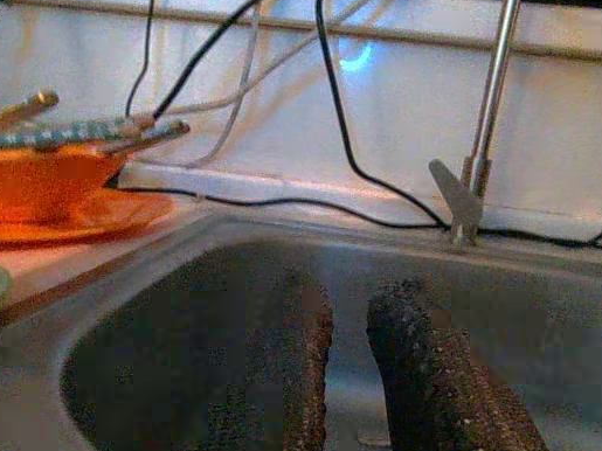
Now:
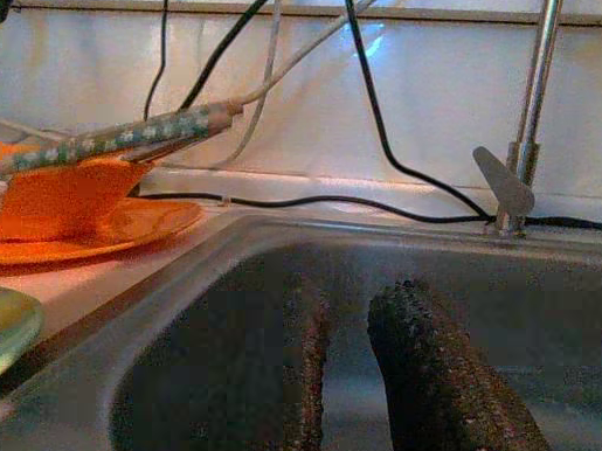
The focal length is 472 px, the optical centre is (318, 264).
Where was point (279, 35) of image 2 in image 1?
[257, 44]
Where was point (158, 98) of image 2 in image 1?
[140, 96]
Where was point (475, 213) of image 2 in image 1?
[432, 221]
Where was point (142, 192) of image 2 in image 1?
[120, 184]
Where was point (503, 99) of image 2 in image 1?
[462, 117]
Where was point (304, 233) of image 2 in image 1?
[269, 230]
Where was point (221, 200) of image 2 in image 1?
[196, 196]
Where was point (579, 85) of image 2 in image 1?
[531, 108]
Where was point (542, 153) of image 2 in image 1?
[494, 168]
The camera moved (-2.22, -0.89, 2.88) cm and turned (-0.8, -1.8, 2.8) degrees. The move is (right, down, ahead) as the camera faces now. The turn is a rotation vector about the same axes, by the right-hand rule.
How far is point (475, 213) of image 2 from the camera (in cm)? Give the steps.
In image 1: (432, 221)
Lens distortion: small
Corrected for the turn = (432, 221) rotated by (0.8, 1.8, -2.8) degrees = (446, 208)
Disparity in x = 446 - 475 = -29 px
Pixels from centre = 446 - 318 = 128 px
Depth = (focal length × move right - pixels from centre × move ahead) / disparity = (472 × (-2.22) - 128 × 2.88) / (-29) = (-1047.84 - 368.64) / (-29) = -1416.48 / (-29) = 48.8 cm
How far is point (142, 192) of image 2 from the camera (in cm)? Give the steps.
In image 1: (120, 184)
Lens distortion: small
Corrected for the turn = (120, 184) rotated by (0.8, 1.8, -2.8) degrees = (133, 188)
Disparity in x = 133 - 142 = -9 px, too small to triangulate
Estimated depth ≈ 53.3 cm
